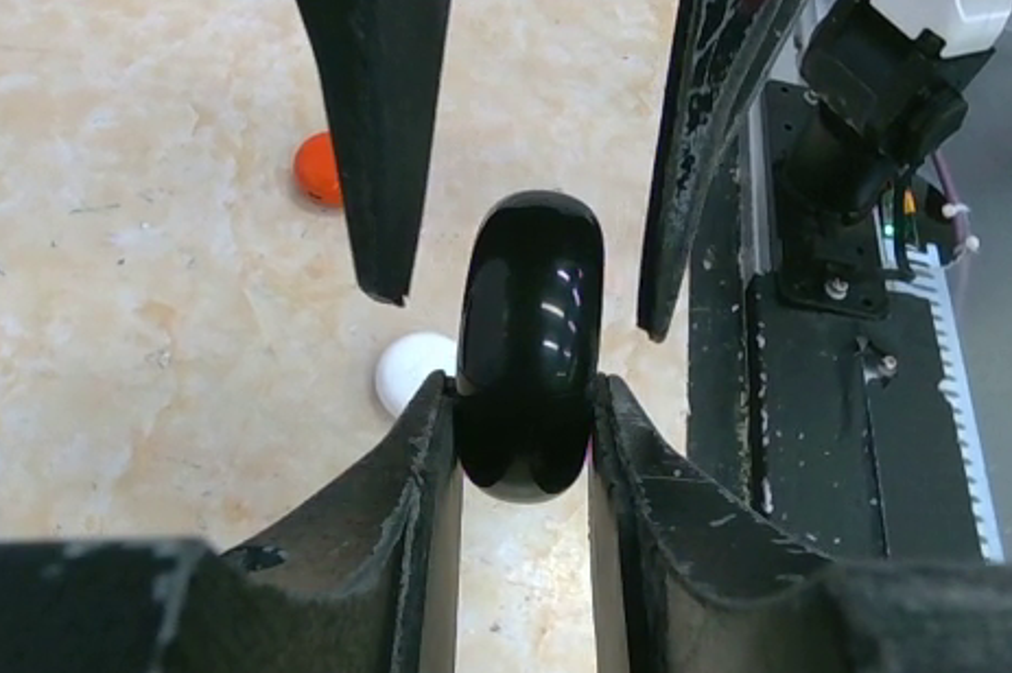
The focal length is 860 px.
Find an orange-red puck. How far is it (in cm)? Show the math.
Position in the image: (311, 175)
Edges: (308, 137), (322, 204)
Size in the image = sqrt((322 - 308)^2 + (204 - 137)^2) = 68 px
Actual size ≈ 4.1 cm
Depth = focal length * actual size / size in the image = 860 * 4.1 / 68 = 51.9 cm
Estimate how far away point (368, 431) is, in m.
0.411
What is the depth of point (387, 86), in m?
0.124
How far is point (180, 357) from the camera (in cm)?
41.4
